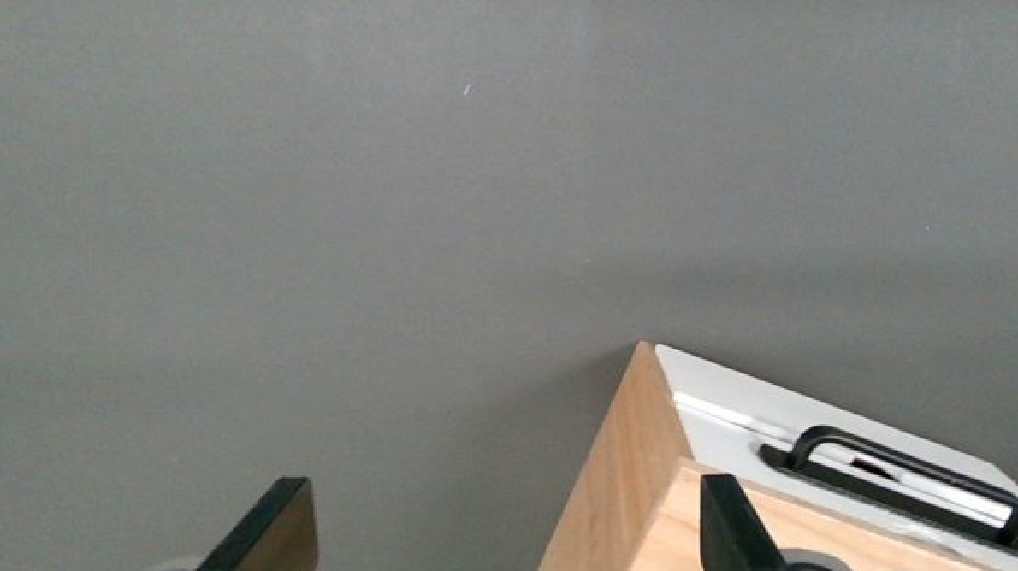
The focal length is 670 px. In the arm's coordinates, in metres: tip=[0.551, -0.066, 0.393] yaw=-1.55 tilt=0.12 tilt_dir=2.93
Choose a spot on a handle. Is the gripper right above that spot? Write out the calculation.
Handle: at (794, 462)
Where the gripper would land: (551, 245)
Gap right in the picture ≈ 0.156 m
Gap up in the picture ≈ -0.116 m
Picture right, in the arm's axes = (cos(yaw), sin(yaw)) = (cos(-1.55), sin(-1.55)) = (0.021, -1.000)
Picture up, in the arm's axes = (-sin(yaw), cos(yaw)) = (1.000, 0.021)
Move = gap right × picture right + gap up × picture up = 0.156 × (0.021, -1.000) + (-0.116) × (1.000, 0.021) = (-0.113, -0.158) m
New position = tip + move = (0.551, -0.066) + (-0.113, -0.158) = (0.438, -0.224) m
Length of the move = √((-0.113)² + (-0.158)²) = 0.194 m
Lined up (within 0.02 m)? 0.194 ≥ 0.02, so no
